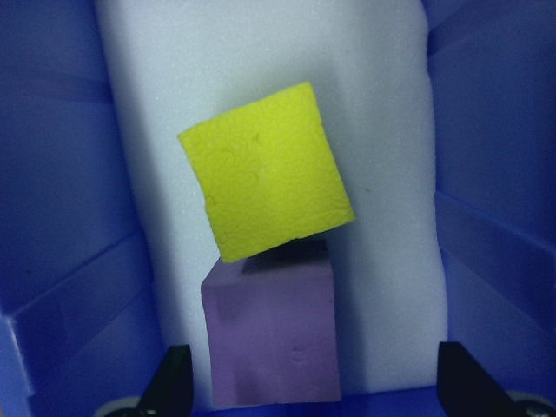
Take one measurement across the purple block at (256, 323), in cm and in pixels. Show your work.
Physical size ≈ 5.6 cm
Endpoints: (207, 327), (334, 319)
Size in pixels = sqrt((334 - 207)^2 + (327 - 319)^2) = 127 px
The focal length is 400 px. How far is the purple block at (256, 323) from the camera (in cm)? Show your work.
Distance from the camera = focal length * physical size / size in pixels = 400 * 5.6 / 127 = 17.6 cm
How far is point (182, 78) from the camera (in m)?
0.216
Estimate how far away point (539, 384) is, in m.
0.146
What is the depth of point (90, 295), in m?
0.179
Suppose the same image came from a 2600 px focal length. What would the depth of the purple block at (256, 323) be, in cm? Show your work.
Distance from the camera = focal length * physical size / size in pixels = 2600 * 5.6 / 127 = 114.6 cm
